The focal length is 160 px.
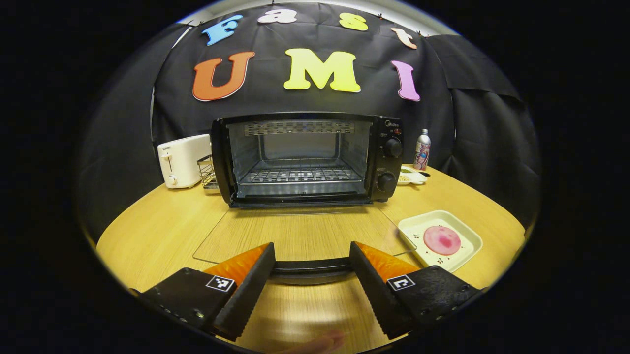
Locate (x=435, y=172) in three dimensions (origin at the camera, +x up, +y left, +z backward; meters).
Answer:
(0.031, -0.485, -0.482)

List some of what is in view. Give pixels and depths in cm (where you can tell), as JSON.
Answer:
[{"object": "white square plate", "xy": [468, 236]}, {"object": "bottle", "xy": [422, 150], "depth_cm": 48.0}, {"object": "wire rack", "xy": [209, 173]}, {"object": "white toaster", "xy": [183, 160], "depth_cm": 33.0}, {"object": "dark handle", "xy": [311, 268], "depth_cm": 13.6}, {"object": "black electric oven", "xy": [305, 157]}]

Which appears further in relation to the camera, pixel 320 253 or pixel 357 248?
pixel 320 253

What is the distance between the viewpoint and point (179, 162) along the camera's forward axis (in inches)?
12.76

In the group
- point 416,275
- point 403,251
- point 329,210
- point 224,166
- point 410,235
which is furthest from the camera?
point 329,210

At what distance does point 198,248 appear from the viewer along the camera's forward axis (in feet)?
0.572

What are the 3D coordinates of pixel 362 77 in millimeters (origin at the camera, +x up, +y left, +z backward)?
(541, -233, -558)

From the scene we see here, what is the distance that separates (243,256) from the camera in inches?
4.37

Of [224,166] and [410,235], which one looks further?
[224,166]

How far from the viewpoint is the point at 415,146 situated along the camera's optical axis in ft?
2.256

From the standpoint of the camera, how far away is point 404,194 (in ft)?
1.087

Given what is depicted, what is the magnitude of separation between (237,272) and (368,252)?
10.9 cm

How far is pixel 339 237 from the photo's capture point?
0.216 m

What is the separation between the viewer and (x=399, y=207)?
0.926 ft

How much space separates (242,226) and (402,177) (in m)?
0.416

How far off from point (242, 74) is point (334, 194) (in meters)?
0.685

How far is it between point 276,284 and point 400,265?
13.3cm

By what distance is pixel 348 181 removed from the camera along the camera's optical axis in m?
0.299
